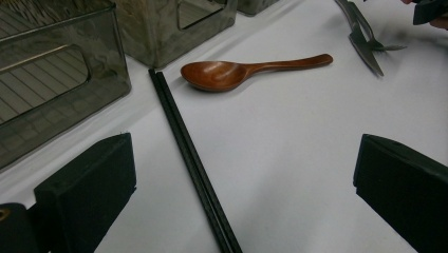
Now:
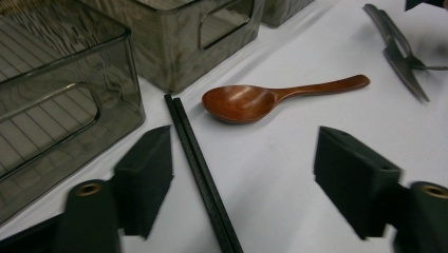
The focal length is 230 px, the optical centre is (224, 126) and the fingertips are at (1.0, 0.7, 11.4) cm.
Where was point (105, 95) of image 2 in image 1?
[95, 63]
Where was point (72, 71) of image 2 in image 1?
[63, 34]
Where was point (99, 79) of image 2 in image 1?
[89, 46]
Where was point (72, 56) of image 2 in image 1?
[65, 21]
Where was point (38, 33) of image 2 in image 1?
[33, 18]
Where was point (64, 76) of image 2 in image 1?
[56, 38]
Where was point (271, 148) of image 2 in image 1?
[241, 111]
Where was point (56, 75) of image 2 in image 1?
[49, 37]
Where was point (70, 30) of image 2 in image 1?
[63, 11]
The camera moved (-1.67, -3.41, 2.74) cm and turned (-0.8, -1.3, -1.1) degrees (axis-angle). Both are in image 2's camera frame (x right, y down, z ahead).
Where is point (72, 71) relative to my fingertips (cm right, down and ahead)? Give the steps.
Same point in image 1: (63, 34)
Lens distortion: small
Without the rotation = (63, 34) rotated by (0.8, 1.3, 1.1) degrees = (72, 29)
Shift in y = 29 - 71 = -42 px
Pixels from centre = 29 - 126 = -97 px
Depth = (focal length * move down - pixels from centre * move ahead) / shift = (230 * (-3.41) - (-97) * 2.74) / (-42) = (-784.3 - (-265.78)) / (-42) = -518.52 / (-42) = 12.3 cm
Right of the camera = (x - centre x) * depth / focal length = (72 - 224) * 12.3 / 230 = -8.1 cm
Down from the camera = (y - centre y) * depth / focal length = (71 - 126) * 12.3 / 230 = -2.9 cm
From the fingertips = (right, down, depth) - fingertips = (-8.1, -2.9, 12.3) - (1.0, 0.7, 11.4) = (-9.1, -3.6, 0.9) cm
Between the fingers? no
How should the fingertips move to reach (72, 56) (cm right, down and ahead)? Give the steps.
Same point in image 1: (65, 21)
Lens distortion: small
Without the rotation = (65, 21) rotated by (0.8, 1.3, 1.1) degrees = (74, 16)
Shift in y = 16 - 56 = -40 px
Pixels from centre = 16 - 126 = -110 px
Depth = (focal length * move down - pixels from centre * move ahead) / shift = (230 * (-3.41) - (-110) * 2.74) / (-40) = (-784.3 - (-301.4)) / (-40) = -482.9 / (-40) = 12.1 cm
Right of the camera ~ -8.1 cm
Down from the camera ~ -3.8 cm
From the fingertips = (right, down, depth) - fingertips = (-8.1, -3.8, 12.1) - (1.0, 0.7, 11.4) = (-9.1, -4.5, 0.7) cm
Between the fingers? no
